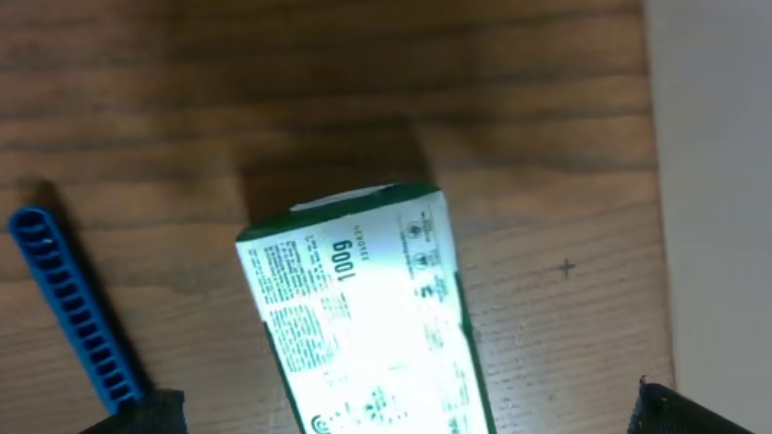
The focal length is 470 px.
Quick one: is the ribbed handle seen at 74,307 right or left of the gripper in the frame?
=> left
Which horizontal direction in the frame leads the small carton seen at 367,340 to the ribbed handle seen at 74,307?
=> left
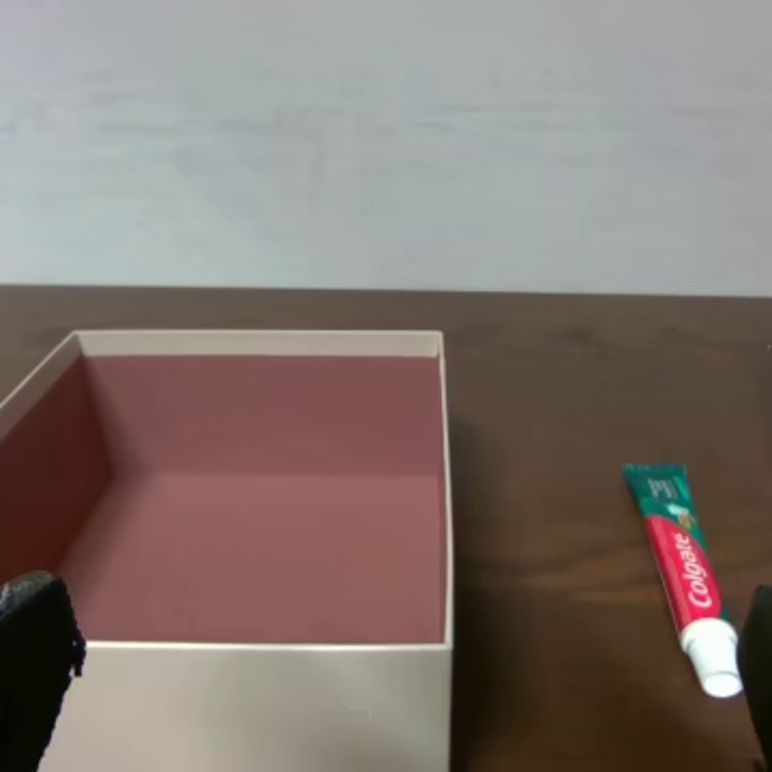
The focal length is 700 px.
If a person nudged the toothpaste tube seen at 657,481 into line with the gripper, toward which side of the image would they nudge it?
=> left
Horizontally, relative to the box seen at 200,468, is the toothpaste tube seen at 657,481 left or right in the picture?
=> right
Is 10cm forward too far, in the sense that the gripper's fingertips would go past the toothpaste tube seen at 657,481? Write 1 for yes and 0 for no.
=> 0
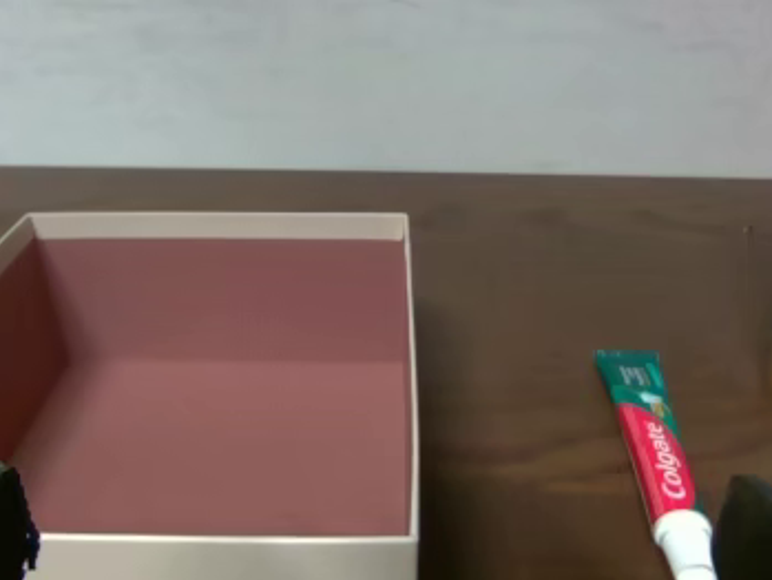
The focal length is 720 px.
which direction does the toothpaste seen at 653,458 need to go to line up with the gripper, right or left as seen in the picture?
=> left
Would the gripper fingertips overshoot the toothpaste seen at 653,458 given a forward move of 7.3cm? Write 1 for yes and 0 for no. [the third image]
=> 0
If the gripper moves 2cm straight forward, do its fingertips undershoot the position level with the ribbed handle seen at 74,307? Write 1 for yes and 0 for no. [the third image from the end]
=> 1
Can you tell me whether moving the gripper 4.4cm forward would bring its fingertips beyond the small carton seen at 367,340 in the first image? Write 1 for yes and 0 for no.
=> 1
